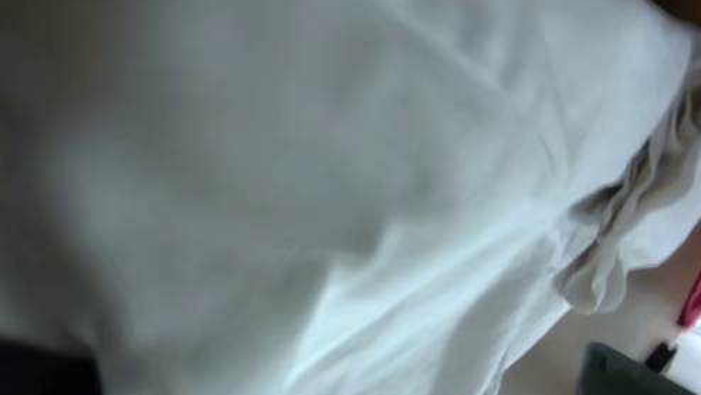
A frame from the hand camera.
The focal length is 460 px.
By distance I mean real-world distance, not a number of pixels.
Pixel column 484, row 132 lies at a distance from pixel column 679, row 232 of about 195 mm.
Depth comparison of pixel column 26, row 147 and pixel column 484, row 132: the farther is pixel column 484, row 132.
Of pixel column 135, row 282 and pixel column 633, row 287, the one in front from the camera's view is pixel column 135, row 282.
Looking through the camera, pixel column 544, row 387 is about 290 mm away.
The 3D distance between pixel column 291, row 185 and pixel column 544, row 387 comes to 261 mm.
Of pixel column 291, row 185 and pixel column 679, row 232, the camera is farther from pixel column 679, row 232.
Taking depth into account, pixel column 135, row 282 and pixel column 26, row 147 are 30 mm apart.
